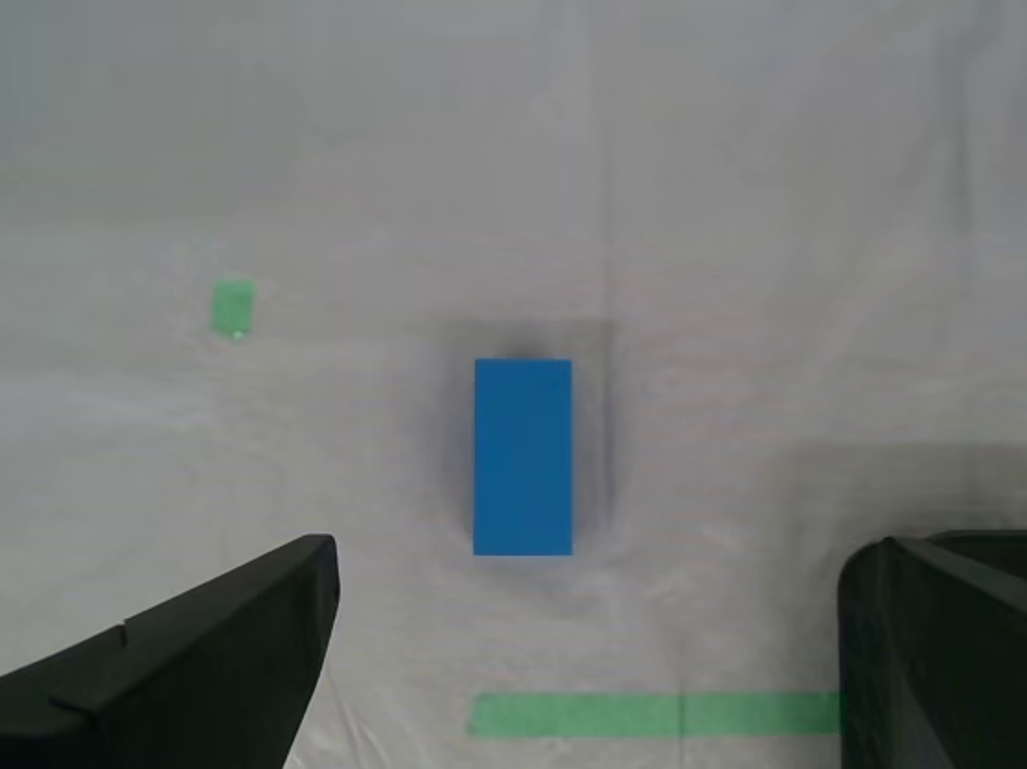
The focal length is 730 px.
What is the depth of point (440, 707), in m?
0.305
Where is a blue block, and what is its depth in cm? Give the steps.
Pixel: (519, 394)
Endpoints: (523, 359), (523, 554)
Span in pixels = 554 - 359 = 195 px
Actual span ≈ 7.8 cm
Distance = focal length · actual span / span in pixels = 730 · 7.8 / 195 = 29.2 cm
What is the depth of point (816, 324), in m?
0.329
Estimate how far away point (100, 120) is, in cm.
33.4
